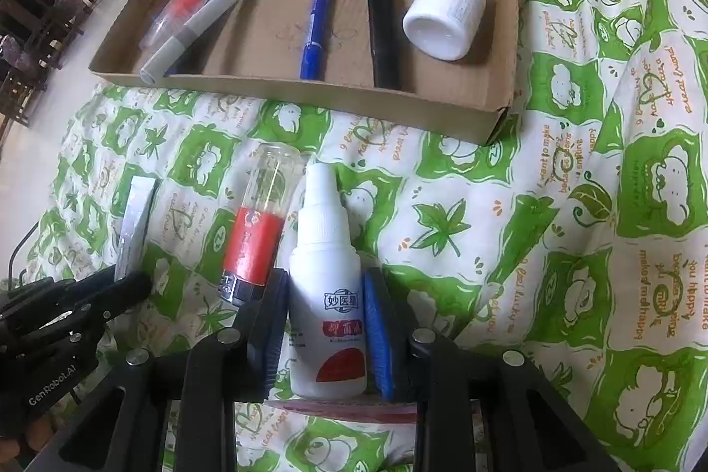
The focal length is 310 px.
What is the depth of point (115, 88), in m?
0.221
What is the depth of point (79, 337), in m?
0.100
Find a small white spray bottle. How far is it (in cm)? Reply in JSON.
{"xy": [326, 299], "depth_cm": 10.4}
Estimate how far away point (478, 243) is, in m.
0.109
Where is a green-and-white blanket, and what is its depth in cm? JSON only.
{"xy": [563, 242], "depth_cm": 9.1}
